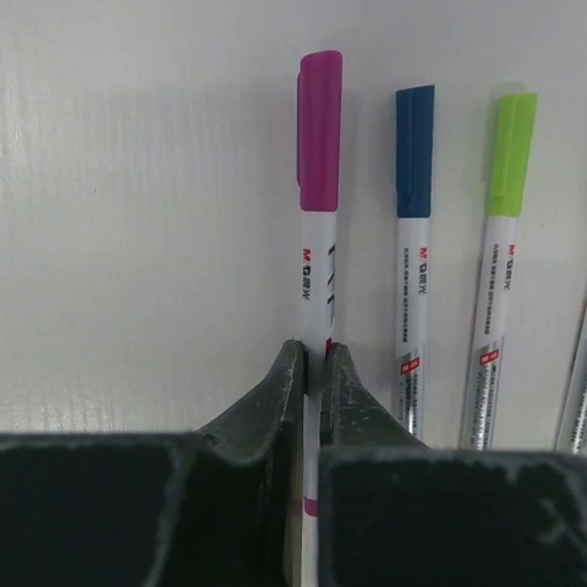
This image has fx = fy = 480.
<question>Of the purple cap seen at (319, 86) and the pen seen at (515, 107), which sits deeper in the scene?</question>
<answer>The pen</answer>
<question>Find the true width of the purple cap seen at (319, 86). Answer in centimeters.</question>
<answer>1 centimeter</answer>
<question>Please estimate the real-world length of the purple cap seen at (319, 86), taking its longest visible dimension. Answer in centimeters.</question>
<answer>4 centimeters</answer>
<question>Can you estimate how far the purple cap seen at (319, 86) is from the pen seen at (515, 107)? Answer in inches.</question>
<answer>3 inches</answer>
